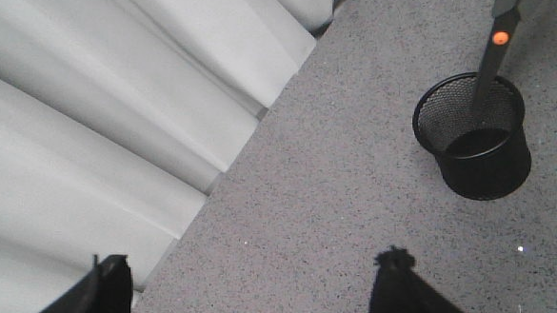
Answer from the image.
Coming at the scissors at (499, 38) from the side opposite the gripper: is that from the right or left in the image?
Right.

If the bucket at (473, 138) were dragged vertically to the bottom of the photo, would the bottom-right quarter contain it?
Yes.

